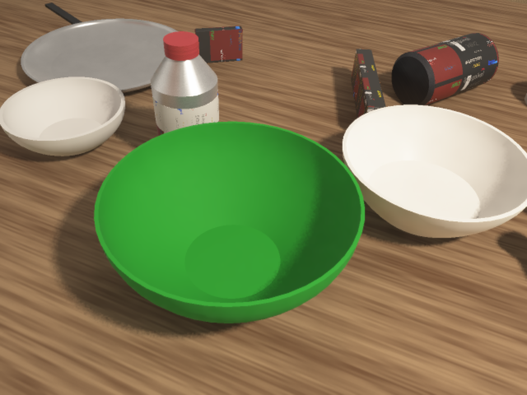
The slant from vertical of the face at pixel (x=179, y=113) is 0 degrees.
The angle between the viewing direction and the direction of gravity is 48 degrees.
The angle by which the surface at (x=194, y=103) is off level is 90 degrees.
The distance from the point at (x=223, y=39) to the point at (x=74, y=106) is 21.5 cm.
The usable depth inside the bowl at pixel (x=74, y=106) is 3.6 cm.
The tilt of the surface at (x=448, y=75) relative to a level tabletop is 64 degrees.
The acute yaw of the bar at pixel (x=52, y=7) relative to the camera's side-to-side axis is 46 degrees.
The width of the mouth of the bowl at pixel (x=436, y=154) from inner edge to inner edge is 15.9 cm.
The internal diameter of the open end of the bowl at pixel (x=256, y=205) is 18.4 cm.
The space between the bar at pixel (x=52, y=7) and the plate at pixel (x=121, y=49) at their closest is 2.6 cm.
